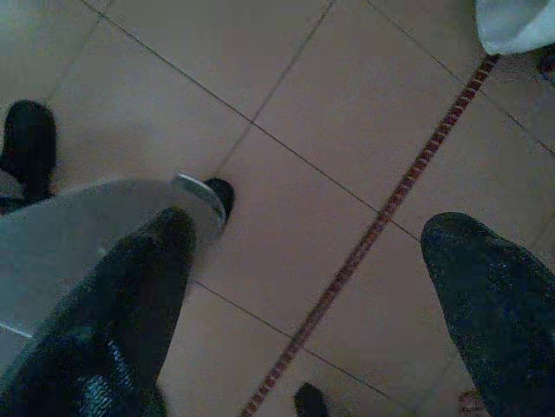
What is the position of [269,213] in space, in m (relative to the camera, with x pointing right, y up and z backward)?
(-0.012, -0.017, -0.638)

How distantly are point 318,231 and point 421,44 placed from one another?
385 millimetres

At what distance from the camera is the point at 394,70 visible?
62.4 centimetres

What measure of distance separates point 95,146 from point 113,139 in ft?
0.101

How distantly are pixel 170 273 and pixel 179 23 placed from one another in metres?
0.598

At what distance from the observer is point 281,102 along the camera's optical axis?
61.1cm

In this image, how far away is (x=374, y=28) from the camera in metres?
0.610

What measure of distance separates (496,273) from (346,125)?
58.8cm

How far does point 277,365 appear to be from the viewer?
2.248 ft

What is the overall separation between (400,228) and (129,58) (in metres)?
0.568

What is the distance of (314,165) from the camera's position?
63.4 centimetres

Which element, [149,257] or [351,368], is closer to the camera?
[149,257]

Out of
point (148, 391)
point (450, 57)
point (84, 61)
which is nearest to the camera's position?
point (148, 391)

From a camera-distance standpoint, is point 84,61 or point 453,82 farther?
point 453,82

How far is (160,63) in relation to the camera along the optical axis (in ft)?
1.899

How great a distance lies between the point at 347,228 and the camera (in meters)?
0.658

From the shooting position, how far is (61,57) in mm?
560

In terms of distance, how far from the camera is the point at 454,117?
65.2 centimetres

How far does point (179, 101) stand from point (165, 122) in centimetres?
4.5

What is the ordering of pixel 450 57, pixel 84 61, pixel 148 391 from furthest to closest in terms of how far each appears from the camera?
pixel 450 57 > pixel 84 61 > pixel 148 391

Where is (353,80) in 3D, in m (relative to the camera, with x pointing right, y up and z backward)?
(0.138, 0.219, -0.618)

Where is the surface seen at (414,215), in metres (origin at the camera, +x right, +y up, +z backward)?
(0.265, -0.023, -0.667)
